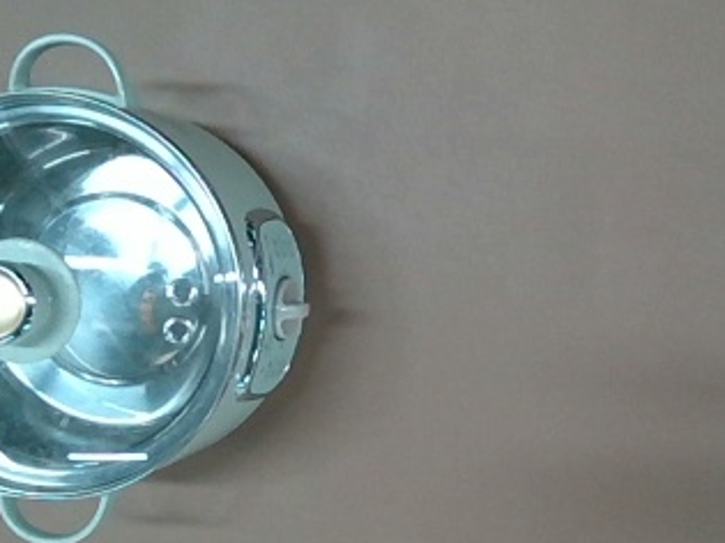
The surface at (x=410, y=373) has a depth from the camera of 66 cm.
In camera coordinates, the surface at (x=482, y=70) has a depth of 64 cm.
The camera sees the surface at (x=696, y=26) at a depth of 61 cm.
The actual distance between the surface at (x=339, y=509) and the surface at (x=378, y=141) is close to 27 cm.
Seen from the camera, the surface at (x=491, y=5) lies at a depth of 64 cm.
